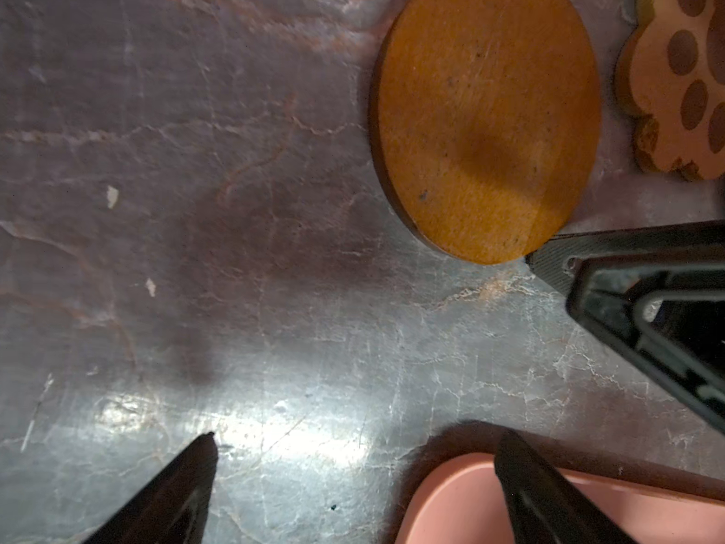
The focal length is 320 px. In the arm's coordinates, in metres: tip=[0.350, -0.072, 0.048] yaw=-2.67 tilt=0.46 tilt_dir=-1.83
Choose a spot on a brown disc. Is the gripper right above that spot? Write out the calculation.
Brown disc: at (485, 109)
Spot straight below the gripper: (324, 388)
Error right in the picture ≈ 0.063 m
Error up in the picture ≈ 0.106 m
Picture right, in the arm's axes = (cos(yaw), sin(yaw)) = (cos(-2.67), sin(-2.67)) = (-0.891, -0.454)
Picture up, in the arm's axes = (-sin(yaw), cos(yaw)) = (0.454, -0.891)
Move = error right × picture right + error up × picture up = 0.063 × (-0.891, -0.454) + 0.106 × (0.454, -0.891) = (-0.008, -0.123) m
Goal = tip + move = (0.350, -0.072) + (-0.008, -0.123) = (0.342, -0.195) m
Distance to move = √((-0.008)² + (-0.123)²) = 0.123 m
Lined up (within 0.02 m)? 0.123 ≥ 0.02, so no
